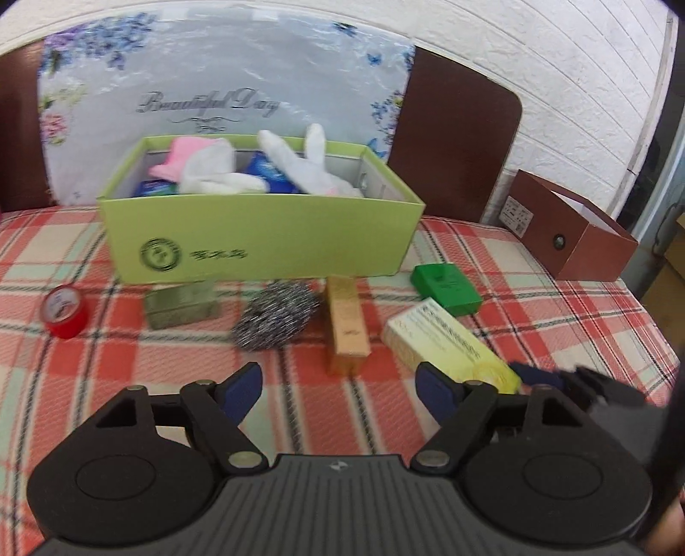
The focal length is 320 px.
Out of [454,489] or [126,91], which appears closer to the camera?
[454,489]

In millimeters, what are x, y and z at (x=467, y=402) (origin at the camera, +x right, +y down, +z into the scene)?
(40, 35, 88)

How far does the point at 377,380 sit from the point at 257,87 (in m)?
0.334

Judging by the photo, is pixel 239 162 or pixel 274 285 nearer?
pixel 274 285

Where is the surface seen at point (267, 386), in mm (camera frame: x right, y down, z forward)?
(-49, 67, 210)

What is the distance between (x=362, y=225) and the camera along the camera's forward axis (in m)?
0.270

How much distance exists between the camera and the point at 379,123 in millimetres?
367

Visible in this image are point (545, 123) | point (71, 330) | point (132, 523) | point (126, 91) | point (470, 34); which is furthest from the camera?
point (545, 123)

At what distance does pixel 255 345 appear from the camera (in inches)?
8.64

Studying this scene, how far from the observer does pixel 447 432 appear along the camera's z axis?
0.236 feet

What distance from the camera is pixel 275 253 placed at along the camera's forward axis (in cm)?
26.7

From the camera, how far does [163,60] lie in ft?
0.817

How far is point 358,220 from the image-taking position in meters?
0.265

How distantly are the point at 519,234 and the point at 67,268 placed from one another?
2.106 feet

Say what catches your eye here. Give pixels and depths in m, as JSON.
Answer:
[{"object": "gold carton", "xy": [346, 327], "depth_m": 0.228}, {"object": "lime-green box", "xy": [261, 239], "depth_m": 0.252}]

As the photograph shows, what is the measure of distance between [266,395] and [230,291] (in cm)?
10.5

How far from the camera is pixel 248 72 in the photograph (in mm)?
290

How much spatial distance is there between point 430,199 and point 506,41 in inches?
11.73
